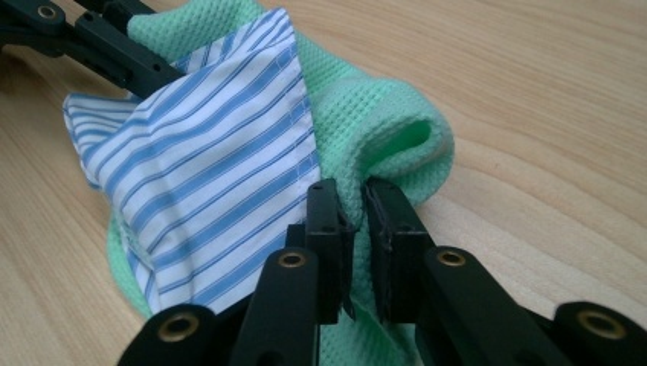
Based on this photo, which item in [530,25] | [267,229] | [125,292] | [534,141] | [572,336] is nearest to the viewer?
[572,336]

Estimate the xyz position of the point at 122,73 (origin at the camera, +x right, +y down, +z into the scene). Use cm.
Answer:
(-7.7, -4.2, 12.7)

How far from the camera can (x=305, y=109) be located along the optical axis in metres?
0.10

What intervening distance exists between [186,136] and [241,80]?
0.085ft

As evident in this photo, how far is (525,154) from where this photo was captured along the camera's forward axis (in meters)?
0.14

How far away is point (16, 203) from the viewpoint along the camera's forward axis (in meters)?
0.15

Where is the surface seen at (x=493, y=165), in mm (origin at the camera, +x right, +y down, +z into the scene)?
(70, -7, 136)

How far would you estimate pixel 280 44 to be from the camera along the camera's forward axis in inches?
4.41

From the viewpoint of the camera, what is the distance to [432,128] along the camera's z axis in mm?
91

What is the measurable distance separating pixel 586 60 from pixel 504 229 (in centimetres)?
10.4

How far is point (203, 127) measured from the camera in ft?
0.35

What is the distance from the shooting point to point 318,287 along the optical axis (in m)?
0.06

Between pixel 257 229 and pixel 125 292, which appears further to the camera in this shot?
pixel 125 292

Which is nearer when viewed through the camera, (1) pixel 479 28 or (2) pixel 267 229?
(2) pixel 267 229

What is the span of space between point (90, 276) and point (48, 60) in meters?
0.15

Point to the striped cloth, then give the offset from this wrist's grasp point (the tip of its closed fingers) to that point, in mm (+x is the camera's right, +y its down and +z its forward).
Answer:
(206, 174), offset (-44, -9, -11)

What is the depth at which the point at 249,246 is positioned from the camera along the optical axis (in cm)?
9.3

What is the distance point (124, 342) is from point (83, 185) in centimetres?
7.6
